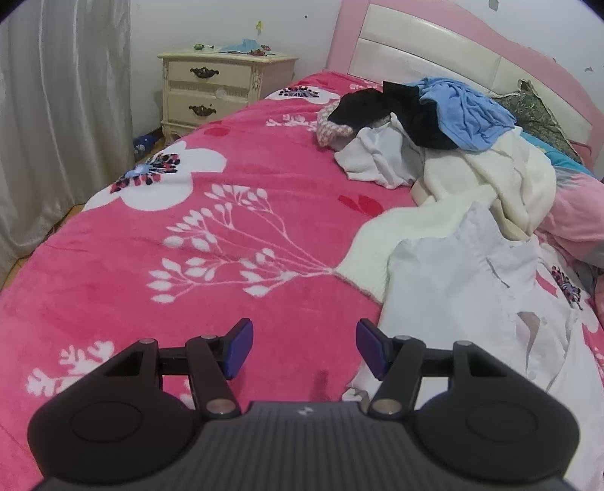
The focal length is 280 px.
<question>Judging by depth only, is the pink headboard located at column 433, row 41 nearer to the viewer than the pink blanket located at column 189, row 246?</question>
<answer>No</answer>
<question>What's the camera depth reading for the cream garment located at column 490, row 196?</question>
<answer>39.6 centimetres</answer>
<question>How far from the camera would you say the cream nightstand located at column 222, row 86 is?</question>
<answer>103.4 centimetres</answer>
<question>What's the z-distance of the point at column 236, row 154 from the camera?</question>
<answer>42.4 centimetres</answer>
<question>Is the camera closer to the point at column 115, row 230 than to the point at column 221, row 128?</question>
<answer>Yes</answer>
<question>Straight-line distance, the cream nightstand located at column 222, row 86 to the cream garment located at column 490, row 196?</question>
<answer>112.2 centimetres</answer>
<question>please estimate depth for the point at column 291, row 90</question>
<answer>78.0 centimetres</answer>
